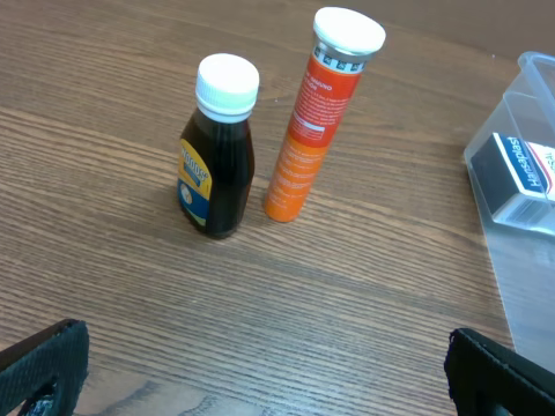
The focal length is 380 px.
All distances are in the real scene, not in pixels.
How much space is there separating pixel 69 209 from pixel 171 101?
137 mm

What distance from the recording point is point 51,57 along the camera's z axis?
32.9 cm

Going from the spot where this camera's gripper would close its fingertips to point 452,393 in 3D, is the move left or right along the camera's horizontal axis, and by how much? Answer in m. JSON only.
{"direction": "right", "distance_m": 0.048}

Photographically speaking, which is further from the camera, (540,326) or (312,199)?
(312,199)

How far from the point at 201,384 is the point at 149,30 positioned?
14.07 inches

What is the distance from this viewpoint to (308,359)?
21.4cm

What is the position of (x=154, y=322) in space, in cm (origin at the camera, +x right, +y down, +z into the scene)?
(-6.9, 6.4, 20.7)

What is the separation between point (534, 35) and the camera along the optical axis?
535mm

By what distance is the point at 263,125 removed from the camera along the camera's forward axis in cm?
33.6

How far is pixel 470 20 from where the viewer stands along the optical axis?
1.745ft

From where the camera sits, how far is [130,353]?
194 mm

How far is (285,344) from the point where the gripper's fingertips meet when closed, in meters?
0.130

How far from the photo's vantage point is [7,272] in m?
0.205

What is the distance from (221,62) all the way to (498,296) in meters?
0.248

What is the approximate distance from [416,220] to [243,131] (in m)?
0.176

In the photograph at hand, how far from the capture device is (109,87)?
322 millimetres

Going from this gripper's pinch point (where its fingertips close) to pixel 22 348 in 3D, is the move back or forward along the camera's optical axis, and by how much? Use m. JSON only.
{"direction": "back", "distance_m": 0.023}

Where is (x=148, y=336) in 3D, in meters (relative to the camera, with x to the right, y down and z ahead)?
(-0.070, 0.070, 0.202)

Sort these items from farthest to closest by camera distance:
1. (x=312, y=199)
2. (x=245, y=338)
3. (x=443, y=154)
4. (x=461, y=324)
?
(x=443, y=154) > (x=312, y=199) > (x=461, y=324) > (x=245, y=338)

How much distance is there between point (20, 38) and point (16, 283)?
0.256 m

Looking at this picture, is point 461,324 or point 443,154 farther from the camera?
point 443,154

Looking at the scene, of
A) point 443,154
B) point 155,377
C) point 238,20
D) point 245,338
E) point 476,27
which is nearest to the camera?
point 155,377

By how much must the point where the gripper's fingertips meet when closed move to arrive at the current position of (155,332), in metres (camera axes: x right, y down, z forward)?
(-0.063, 0.034, 0.109)

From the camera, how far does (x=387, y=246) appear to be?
11.04 inches

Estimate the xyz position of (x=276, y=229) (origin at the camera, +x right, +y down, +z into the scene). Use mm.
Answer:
(-1, 15, 267)

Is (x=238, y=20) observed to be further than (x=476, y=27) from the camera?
No

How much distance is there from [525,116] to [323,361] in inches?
9.47
